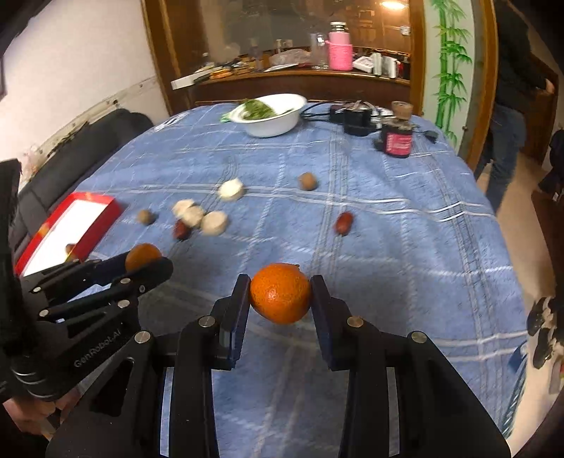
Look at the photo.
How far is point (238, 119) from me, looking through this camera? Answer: 359 mm
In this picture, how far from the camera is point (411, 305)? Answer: 142 mm
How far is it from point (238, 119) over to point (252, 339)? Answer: 359 mm
